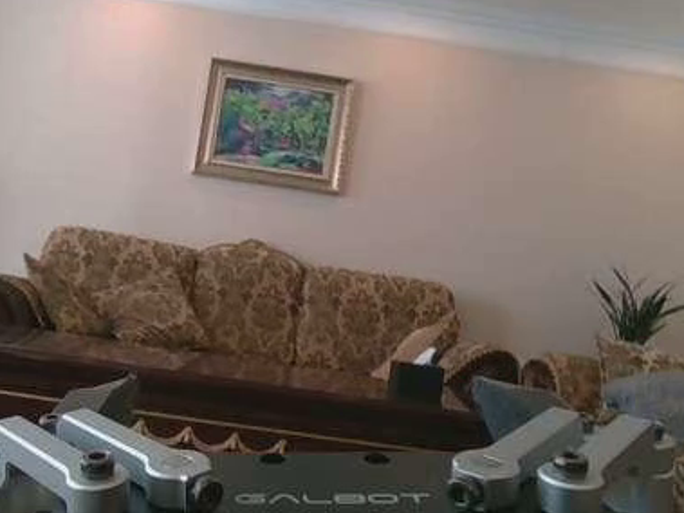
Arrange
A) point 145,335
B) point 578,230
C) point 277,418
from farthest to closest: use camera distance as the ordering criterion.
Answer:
point 578,230 → point 145,335 → point 277,418

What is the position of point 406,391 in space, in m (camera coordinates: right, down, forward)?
(0.163, 0.346, 1.867)

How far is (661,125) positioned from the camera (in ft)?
13.49

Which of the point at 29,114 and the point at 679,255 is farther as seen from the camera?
the point at 679,255

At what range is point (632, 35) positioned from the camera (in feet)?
13.49

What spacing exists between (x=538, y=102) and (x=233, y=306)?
6.755ft

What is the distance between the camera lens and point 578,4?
12.667ft

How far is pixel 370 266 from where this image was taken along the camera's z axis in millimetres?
3828

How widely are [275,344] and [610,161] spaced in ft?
7.04

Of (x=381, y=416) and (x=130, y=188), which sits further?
(x=130, y=188)

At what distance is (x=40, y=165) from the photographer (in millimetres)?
3640

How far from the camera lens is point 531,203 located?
3.97 meters

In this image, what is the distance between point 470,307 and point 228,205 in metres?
1.41

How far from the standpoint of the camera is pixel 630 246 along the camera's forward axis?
4.02 m

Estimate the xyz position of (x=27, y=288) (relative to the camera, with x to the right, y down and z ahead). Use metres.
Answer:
(-1.269, 0.129, 2.750)

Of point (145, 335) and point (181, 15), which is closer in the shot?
point (145, 335)

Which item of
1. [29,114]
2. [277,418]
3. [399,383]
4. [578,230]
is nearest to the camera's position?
[277,418]

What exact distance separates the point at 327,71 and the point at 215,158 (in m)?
0.79

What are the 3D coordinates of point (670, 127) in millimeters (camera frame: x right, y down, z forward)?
(1832, -730, 4118)

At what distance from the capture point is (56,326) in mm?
2782

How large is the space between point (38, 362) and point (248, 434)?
19.92 inches

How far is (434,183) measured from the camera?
12.838 feet

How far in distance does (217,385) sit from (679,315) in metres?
3.19
